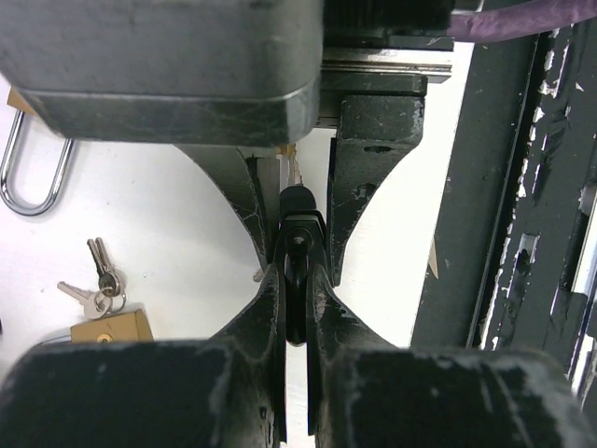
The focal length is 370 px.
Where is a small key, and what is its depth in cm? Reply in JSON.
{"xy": [110, 284], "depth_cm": 25.4}
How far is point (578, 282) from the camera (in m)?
0.232
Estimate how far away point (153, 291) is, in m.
0.258
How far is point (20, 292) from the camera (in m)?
0.266
